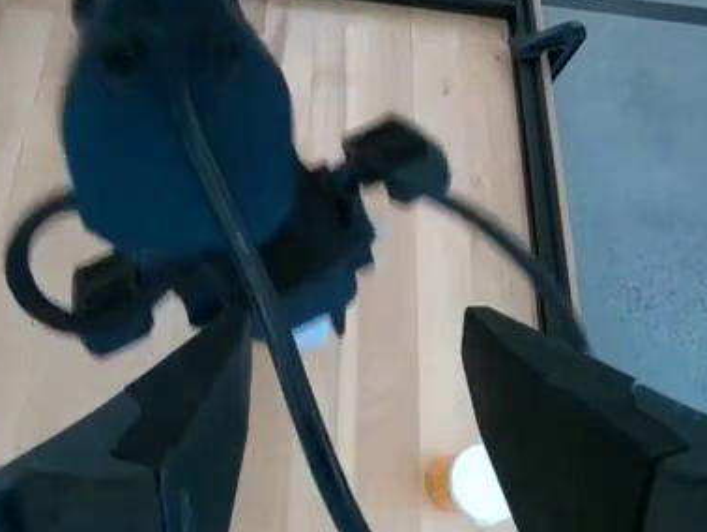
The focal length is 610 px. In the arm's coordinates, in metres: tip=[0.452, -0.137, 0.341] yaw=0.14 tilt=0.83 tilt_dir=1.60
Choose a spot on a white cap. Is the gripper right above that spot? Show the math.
White cap: at (476, 489)
Spot straight below the gripper: (257, 487)
Gap right in the picture ~ 0.131 m
Gap up in the picture ~ -0.004 m
Picture right, in the arm's axes = (cos(yaw), sin(yaw)) = (cos(0.14), sin(0.14)) = (0.990, 0.140)
Picture up, in the arm's axes = (-sin(yaw), cos(yaw)) = (-0.140, 0.990)
Move = gap right * picture right + gap up * picture up = 0.131 * (0.990, 0.140) + (-0.004) * (-0.140, 0.990) = (0.130, 0.014) m
Goal = tip + move = (0.452, -0.137) + (0.130, 0.014) = (0.582, -0.123) m
Length of the move = sqrt(0.130**2 + 0.014**2) = 0.131 m
Lined up (within 0.02 m)? 0.131 >= 0.02, so no
